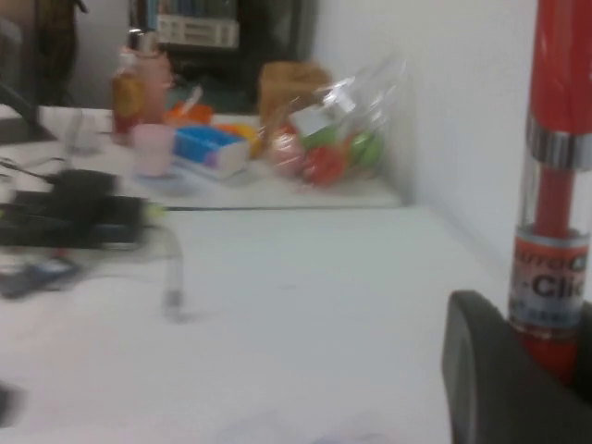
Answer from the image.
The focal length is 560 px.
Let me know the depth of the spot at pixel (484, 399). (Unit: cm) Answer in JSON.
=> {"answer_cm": 7.5}
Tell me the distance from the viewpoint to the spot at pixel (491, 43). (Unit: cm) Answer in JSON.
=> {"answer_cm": 78.6}
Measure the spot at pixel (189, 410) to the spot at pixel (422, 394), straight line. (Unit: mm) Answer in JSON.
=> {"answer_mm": 228}
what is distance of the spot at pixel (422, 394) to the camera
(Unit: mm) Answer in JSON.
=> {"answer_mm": 557}
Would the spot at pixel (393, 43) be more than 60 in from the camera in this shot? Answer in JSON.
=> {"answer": false}
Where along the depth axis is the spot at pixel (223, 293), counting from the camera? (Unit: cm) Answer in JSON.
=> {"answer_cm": 67.5}
